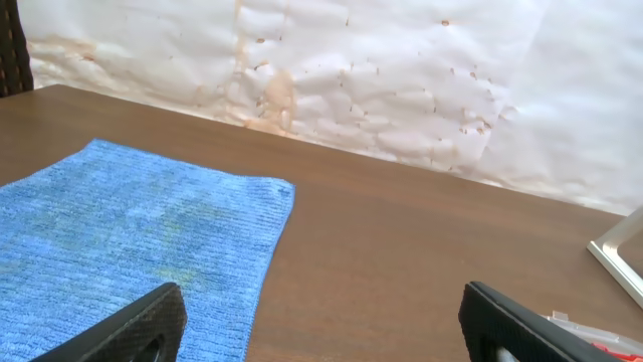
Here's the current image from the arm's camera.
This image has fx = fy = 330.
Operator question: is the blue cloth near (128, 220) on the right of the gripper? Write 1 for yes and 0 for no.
0
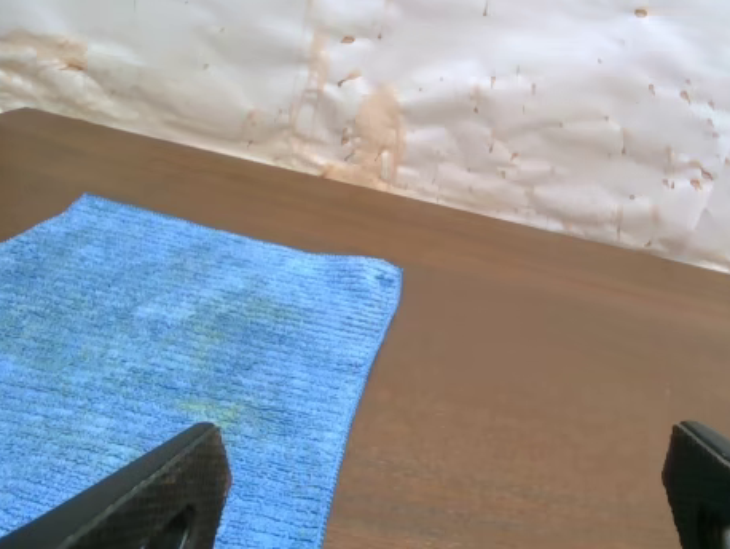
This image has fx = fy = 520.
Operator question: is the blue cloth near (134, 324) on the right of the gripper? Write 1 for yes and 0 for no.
0
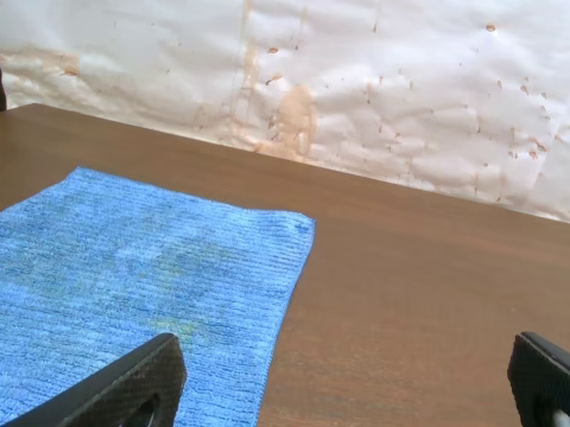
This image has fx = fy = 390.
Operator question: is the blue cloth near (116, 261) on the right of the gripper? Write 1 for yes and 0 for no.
0
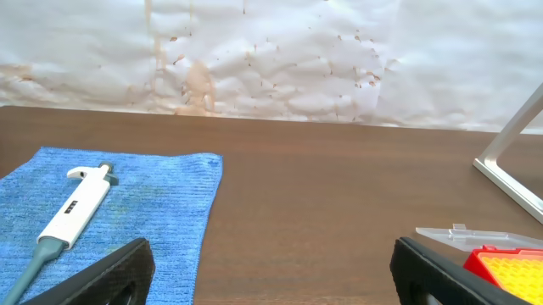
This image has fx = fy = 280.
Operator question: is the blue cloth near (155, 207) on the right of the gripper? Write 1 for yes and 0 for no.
0
